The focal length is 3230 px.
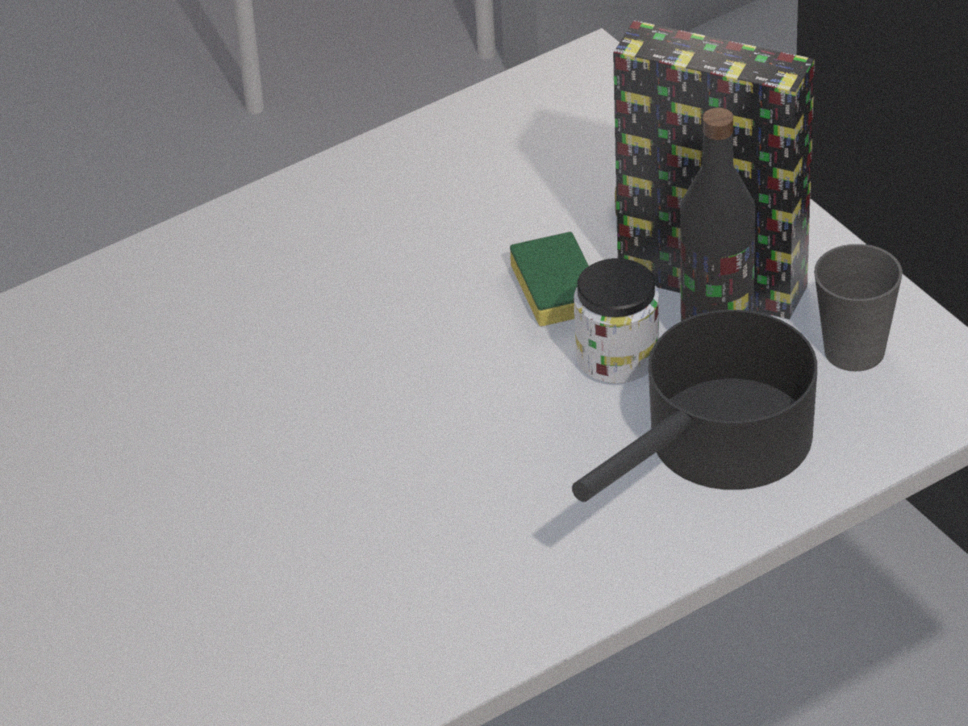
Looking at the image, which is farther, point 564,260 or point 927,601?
point 927,601

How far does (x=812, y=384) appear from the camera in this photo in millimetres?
3216

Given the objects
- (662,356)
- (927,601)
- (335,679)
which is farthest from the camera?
(927,601)

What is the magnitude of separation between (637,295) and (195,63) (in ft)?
6.365

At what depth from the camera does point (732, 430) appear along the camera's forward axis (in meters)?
3.187

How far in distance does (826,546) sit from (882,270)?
37.94 inches

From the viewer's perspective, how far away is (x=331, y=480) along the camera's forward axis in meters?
3.281

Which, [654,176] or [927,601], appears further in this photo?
[927,601]

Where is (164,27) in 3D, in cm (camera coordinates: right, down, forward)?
(-51.3, -53.8, 517.9)

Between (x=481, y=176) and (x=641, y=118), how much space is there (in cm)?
34.8

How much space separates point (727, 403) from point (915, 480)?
21.3 centimetres

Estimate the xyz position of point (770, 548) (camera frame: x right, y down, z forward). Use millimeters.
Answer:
(283, 183, 3182)

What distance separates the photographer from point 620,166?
3.387 meters

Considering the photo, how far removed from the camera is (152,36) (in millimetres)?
5162

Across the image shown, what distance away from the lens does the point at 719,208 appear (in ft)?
10.663

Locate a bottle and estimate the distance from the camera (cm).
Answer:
(717, 228), 325.7 cm

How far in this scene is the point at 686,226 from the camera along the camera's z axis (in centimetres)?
327.7

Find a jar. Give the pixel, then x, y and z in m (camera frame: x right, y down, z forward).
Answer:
[615,319], at (0.135, -0.044, 3.308)

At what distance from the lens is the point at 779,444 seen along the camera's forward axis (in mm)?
3216
